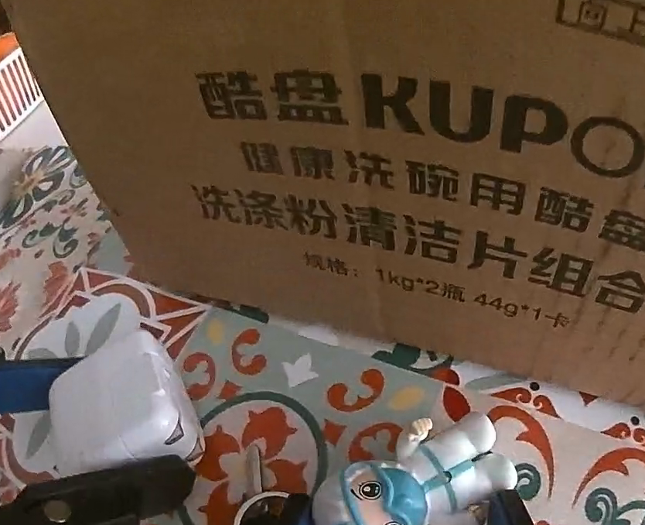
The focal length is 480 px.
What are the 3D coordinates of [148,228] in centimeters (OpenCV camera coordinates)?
(-5.9, -1.4, 15.6)

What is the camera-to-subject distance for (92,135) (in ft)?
0.420

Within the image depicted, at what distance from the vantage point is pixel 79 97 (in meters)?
0.117

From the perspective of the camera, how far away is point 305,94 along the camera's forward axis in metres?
0.092

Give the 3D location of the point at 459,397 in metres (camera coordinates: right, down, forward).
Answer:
(0.042, 0.041, 0.139)

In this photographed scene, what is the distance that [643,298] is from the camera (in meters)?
0.088

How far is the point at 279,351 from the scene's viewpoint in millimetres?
163

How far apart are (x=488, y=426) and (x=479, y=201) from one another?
0.057 m

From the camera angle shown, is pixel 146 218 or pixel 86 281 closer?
pixel 146 218

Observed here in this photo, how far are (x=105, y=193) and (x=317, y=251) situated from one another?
0.079 meters

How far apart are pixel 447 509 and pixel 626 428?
2.71 inches

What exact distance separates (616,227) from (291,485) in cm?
11.1

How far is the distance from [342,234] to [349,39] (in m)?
0.053

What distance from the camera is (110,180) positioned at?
0.143 m

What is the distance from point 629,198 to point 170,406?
12.2cm

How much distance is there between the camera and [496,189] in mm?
89

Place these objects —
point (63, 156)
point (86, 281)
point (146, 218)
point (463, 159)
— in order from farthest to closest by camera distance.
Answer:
point (63, 156) > point (86, 281) > point (146, 218) > point (463, 159)

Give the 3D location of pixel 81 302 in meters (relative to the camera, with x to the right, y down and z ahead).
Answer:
(-0.113, 0.012, 0.203)

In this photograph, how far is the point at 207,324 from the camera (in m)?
0.178

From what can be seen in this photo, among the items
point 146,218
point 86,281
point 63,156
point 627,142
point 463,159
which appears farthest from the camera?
point 63,156

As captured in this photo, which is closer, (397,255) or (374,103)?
(374,103)

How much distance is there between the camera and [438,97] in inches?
3.16

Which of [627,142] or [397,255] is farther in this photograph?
[397,255]
